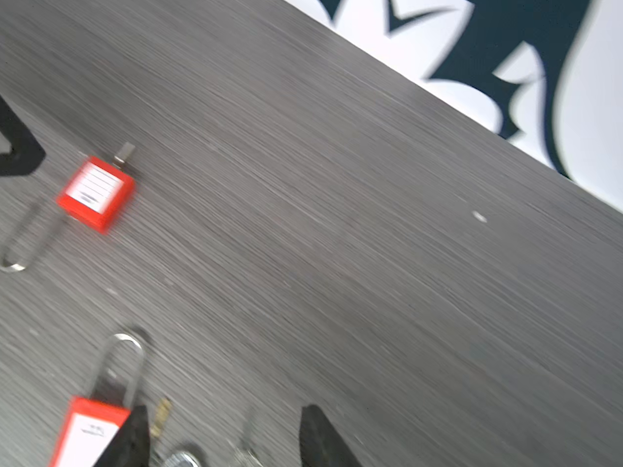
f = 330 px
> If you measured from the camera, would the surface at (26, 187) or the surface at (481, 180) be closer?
Looking at the surface at (26, 187) and the surface at (481, 180), the camera sits closer to the surface at (26, 187).
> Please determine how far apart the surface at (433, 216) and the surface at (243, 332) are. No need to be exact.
A straight line from the surface at (433, 216) to the surface at (243, 332) would be 21 cm long.
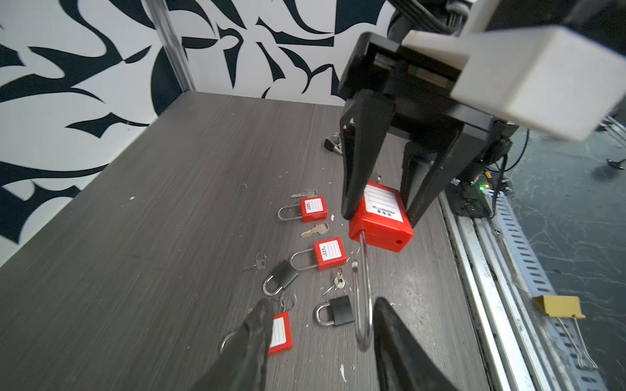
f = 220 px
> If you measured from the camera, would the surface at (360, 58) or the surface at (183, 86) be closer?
Looking at the surface at (360, 58) and the surface at (183, 86), the camera sits closer to the surface at (360, 58).
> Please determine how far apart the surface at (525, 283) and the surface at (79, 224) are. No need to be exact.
A straight line from the surface at (525, 283) to the surface at (79, 224) would be 75 cm long.
